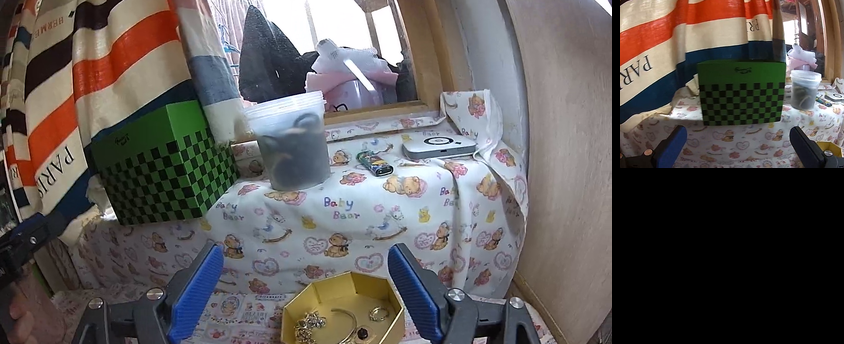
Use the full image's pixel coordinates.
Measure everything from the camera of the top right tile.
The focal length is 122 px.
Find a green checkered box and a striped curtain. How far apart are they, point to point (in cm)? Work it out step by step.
Green checkered box: pixel (742, 97), depth: about 23.8 cm
Striped curtain: pixel (668, 28), depth: about 22.9 cm
Difference in the image plane: about 23.8 cm
Depth difference = 23.8 - 22.9 = 0.9 cm
Straight-line distance = sqrt(difference in the image plane^2 + depth difference^2) = sqrt(23.8^2 + 0.9^2) = 23.8 cm
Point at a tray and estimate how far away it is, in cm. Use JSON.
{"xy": [830, 148], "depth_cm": 27.6}
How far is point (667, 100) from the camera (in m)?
0.267
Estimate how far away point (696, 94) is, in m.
0.264
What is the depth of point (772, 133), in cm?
29.4
